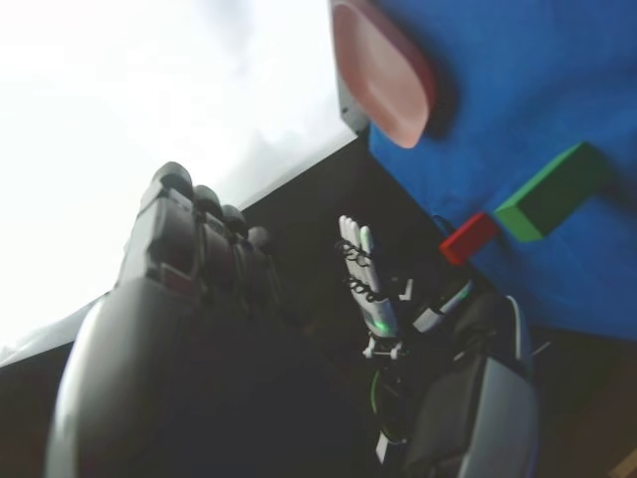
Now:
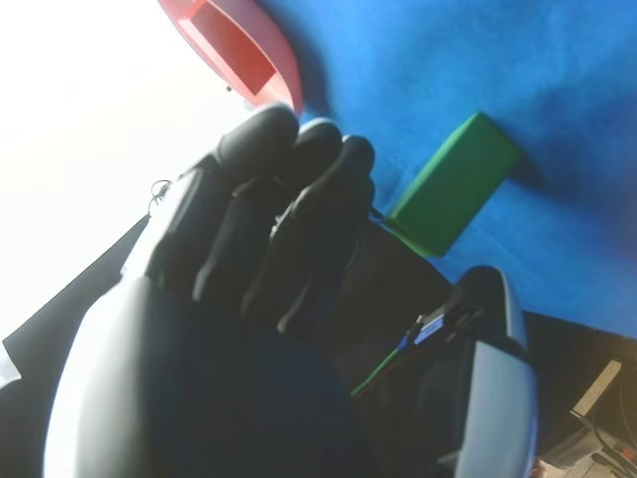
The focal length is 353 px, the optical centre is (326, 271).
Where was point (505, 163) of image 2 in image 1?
[597, 180]
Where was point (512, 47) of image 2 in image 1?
[621, 96]
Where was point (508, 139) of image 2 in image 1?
[602, 163]
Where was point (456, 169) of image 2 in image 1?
[560, 179]
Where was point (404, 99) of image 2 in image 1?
[521, 127]
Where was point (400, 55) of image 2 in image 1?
[529, 95]
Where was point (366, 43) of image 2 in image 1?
[503, 83]
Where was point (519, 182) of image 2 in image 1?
[604, 199]
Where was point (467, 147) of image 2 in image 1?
[570, 165]
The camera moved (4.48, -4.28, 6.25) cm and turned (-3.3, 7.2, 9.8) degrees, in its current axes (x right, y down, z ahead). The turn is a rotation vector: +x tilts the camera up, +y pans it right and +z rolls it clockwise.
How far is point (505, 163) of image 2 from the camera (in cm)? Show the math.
Same point in image 1: (597, 180)
Lens distortion: too large to triangulate
Depth ≈ 14.6 cm
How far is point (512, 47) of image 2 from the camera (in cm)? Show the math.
Same point in image 1: (621, 96)
Lens distortion: too large to triangulate
Depth ≈ 11.1 cm
